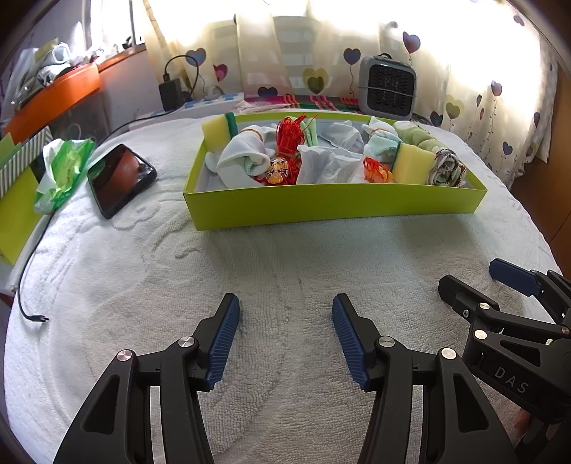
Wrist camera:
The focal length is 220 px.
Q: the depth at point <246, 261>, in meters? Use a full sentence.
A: Point <246, 261> is at a depth of 0.143 m.
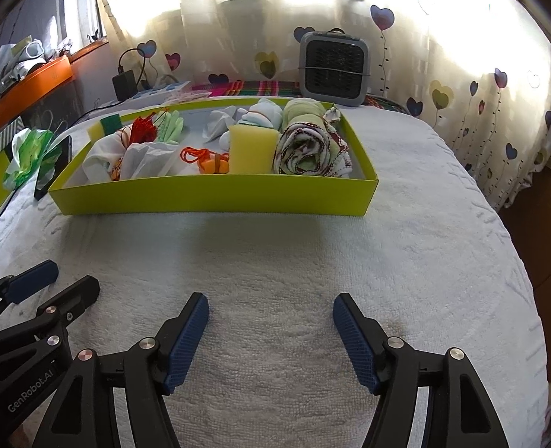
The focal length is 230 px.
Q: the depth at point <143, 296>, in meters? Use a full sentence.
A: Point <143, 296> is at a depth of 0.118 m.
